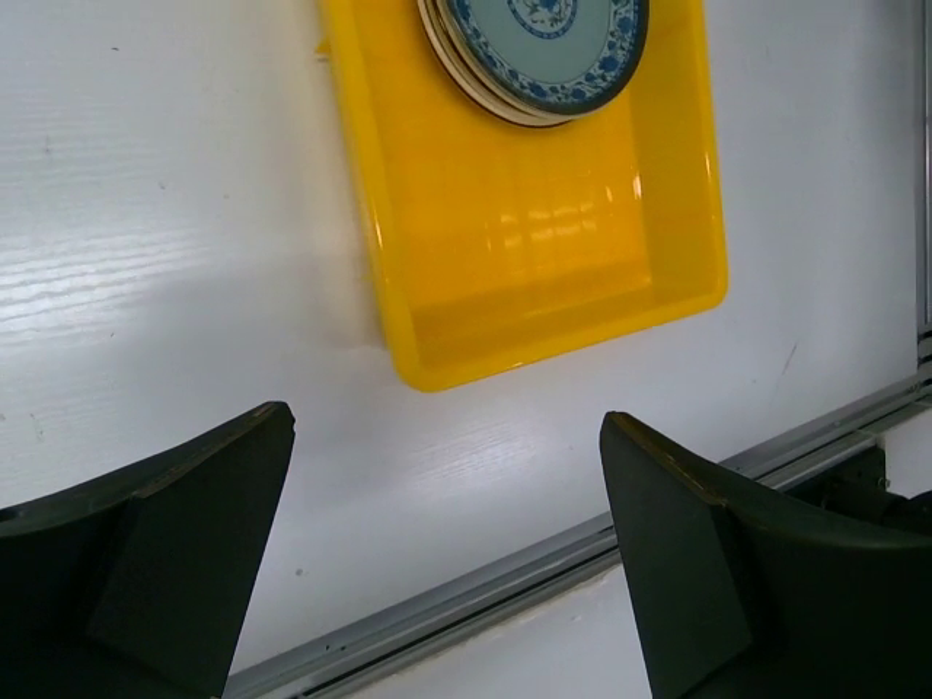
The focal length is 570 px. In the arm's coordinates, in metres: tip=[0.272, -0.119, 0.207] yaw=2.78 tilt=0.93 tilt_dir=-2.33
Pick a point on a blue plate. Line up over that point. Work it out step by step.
Blue plate: pixel (564, 54)
Where the gripper would land: (294, 368)
Error right in the picture ≈ 0.150 m
Error up in the picture ≈ 0.188 m
Picture right, in the arm's axes = (cos(yaw), sin(yaw)) = (cos(2.78), sin(2.78)) = (-0.935, 0.354)
Picture up, in the arm's axes = (-sin(yaw), cos(yaw)) = (-0.354, -0.935)
Move = error right * picture right + error up * picture up = 0.150 * (-0.935, 0.354) + 0.188 * (-0.354, -0.935) = (-0.207, -0.123) m
Target = tip + move = (0.272, -0.119) + (-0.207, -0.123) = (0.065, -0.242) m
Distance to move = sqrt((-0.207)^2 + (-0.123)^2) = 0.241 m
Lined up before the move (within 0.02 m)? 0.241 >= 0.02, so no
